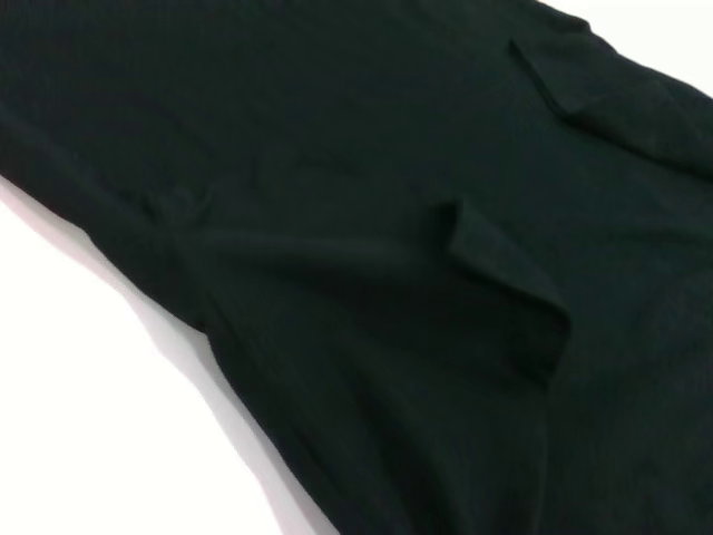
Q: How far is point (519, 52) to the shirt @ (391, 224)? Use inches.
A: 8.3
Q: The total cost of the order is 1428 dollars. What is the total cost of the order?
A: The total cost of the order is 1428 dollars.
Q: does point (301, 55) exceed 10 inches in distance from the camera
(Y/N)
A: Y.
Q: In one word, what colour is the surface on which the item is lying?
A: White
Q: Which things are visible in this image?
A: A dark piece of cloth with folded edges and a pale surface beneath it are visible.
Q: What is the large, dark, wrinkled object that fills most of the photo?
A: It is a piece of dark fabric that appears to be a garment.
